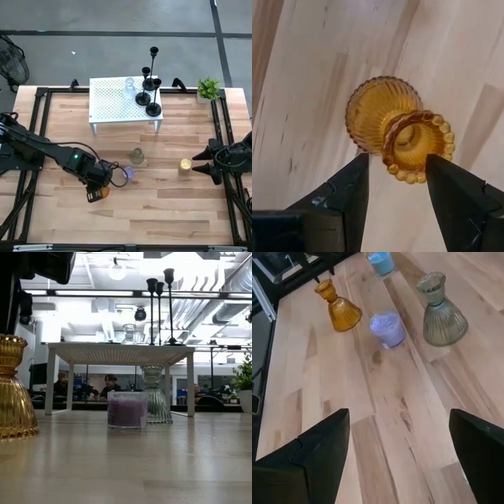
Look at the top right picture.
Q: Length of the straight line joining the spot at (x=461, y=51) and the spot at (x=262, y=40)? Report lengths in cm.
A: ~16.4 cm.
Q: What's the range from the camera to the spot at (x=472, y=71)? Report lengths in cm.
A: ~20.6 cm.
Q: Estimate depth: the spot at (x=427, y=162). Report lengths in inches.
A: ~4.0 in.
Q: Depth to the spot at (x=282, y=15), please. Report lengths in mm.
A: ~170 mm.
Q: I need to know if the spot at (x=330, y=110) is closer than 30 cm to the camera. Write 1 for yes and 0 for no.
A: 1
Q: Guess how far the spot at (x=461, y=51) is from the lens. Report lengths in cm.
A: ~20.0 cm.
